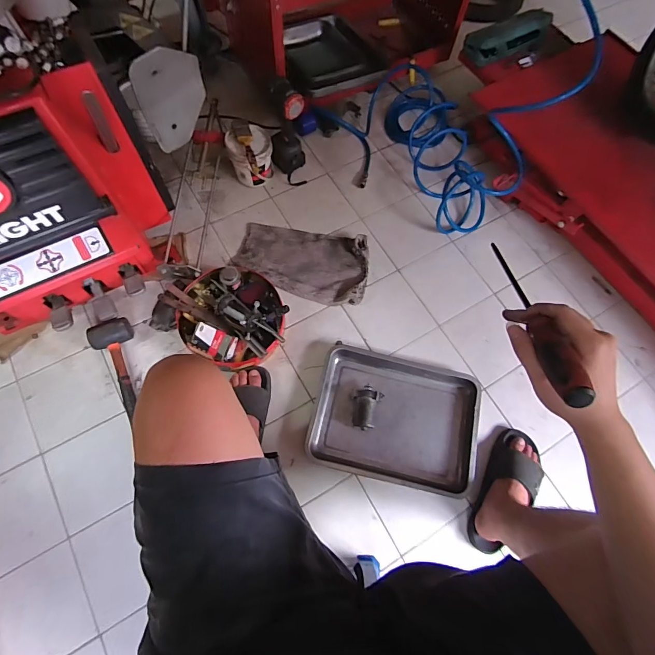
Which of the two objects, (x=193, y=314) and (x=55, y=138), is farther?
(x=193, y=314)

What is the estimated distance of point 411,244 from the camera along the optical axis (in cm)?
110.1

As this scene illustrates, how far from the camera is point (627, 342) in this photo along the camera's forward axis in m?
1.058

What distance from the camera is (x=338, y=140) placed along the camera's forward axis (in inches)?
48.38

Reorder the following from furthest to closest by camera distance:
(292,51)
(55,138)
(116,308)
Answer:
(292,51), (116,308), (55,138)

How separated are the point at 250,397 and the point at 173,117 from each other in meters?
0.687

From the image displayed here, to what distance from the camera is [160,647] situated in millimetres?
415

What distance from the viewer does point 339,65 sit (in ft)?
4.206

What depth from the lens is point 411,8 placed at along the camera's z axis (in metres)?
1.307

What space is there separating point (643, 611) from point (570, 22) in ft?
6.073

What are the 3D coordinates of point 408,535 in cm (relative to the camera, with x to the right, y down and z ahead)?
(18.0, 46.6, 85.1)

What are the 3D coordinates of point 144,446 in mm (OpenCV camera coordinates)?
(-206, 134, 427)

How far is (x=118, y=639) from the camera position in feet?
2.493

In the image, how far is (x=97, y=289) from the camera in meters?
0.955

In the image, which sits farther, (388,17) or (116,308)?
(388,17)

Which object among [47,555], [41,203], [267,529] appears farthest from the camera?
[47,555]

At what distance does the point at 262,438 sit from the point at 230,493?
0.475 metres

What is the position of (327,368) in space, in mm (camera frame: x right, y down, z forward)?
(1, 102, 941)

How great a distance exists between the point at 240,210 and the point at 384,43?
809mm

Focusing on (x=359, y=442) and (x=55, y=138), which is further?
(x=359, y=442)

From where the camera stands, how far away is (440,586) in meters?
0.498

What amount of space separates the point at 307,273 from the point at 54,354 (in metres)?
0.660

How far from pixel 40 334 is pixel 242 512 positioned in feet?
2.720
